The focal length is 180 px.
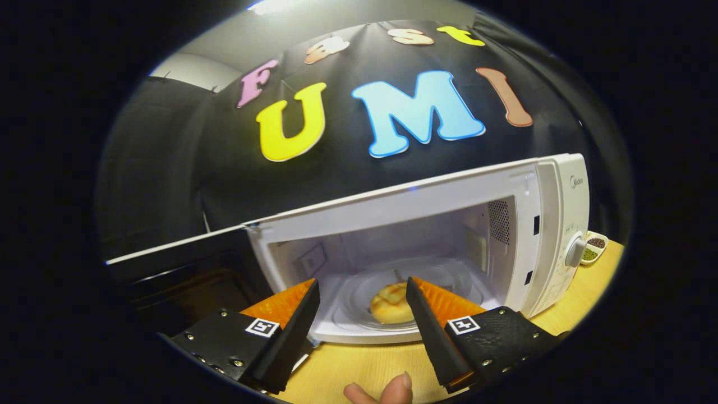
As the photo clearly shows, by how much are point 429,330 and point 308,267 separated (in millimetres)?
228

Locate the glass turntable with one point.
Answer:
(359, 302)

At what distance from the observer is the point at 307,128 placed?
51.1 centimetres

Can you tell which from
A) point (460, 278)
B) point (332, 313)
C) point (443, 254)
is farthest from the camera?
point (443, 254)

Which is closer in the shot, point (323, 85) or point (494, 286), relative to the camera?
point (494, 286)

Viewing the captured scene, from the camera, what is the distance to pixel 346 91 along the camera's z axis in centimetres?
47.2

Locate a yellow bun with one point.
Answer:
(390, 302)

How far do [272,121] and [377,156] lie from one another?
430 millimetres

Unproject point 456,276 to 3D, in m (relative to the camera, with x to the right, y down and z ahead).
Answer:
(0.164, 0.136, 0.276)

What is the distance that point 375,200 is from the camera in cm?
12.5

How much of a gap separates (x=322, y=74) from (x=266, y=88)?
0.29m

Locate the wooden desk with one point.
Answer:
(359, 365)

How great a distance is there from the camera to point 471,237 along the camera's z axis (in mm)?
284

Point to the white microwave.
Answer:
(555, 236)

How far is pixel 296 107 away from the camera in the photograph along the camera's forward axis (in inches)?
20.32

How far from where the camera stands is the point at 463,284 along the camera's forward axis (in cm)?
24.9

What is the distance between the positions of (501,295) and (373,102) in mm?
589

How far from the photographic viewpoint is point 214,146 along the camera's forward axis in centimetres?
59.4

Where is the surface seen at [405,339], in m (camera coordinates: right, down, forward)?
(0.053, 0.191, 0.174)

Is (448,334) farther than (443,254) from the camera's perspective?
No

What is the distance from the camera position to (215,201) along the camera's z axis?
0.60 meters

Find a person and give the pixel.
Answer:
[392,388]
